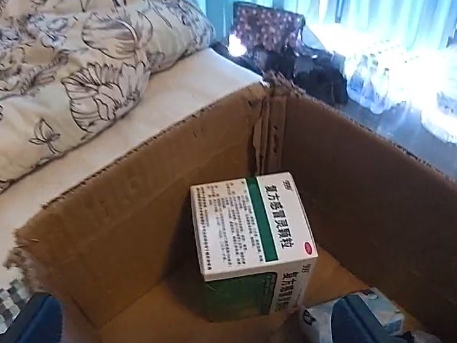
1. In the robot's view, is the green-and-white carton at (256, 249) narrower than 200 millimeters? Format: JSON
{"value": true}
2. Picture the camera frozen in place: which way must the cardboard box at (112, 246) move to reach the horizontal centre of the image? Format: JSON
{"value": "right"}
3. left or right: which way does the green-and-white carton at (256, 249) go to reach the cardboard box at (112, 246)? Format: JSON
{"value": "left"}
